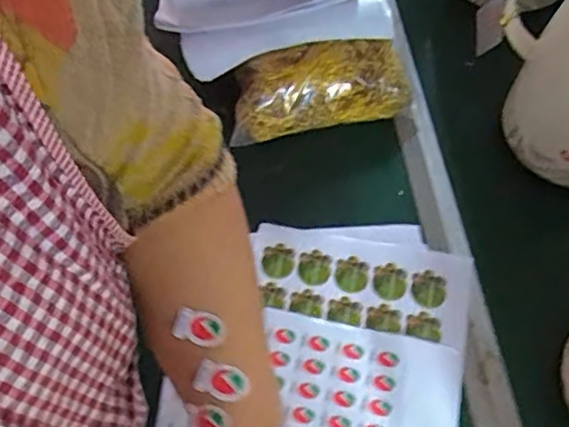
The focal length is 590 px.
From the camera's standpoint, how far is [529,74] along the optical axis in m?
0.61

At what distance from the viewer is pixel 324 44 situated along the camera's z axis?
63.4 cm

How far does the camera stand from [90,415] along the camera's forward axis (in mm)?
335

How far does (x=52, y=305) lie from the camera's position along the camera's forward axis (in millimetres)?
275

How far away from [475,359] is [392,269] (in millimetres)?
114

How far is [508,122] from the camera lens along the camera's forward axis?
0.64 m

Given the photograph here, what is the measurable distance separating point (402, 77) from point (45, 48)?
0.47m

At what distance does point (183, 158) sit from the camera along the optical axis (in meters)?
0.37

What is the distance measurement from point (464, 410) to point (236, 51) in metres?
0.42

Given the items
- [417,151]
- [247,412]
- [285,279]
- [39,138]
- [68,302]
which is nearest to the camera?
[39,138]

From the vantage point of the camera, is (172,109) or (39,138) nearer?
(39,138)

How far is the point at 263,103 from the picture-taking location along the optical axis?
2.042 ft

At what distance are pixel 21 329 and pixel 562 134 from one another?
1.742ft

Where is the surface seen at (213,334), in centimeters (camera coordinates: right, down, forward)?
(-4.2, 7.2, 35.4)

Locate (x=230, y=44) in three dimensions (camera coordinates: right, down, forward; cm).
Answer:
(-5.7, -18.2, 63.8)

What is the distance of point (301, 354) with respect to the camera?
55.9 centimetres

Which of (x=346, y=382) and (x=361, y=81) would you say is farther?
(x=361, y=81)

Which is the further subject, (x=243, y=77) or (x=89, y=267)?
(x=243, y=77)

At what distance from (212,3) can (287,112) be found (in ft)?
0.47

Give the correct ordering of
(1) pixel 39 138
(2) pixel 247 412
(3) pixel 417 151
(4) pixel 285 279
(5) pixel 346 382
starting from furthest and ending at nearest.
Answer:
1. (3) pixel 417 151
2. (4) pixel 285 279
3. (5) pixel 346 382
4. (2) pixel 247 412
5. (1) pixel 39 138

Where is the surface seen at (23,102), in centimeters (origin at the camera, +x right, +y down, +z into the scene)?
(-10.5, -4.4, 23.7)

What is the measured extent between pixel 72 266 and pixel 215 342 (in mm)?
103

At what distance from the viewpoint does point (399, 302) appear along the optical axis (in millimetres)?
582
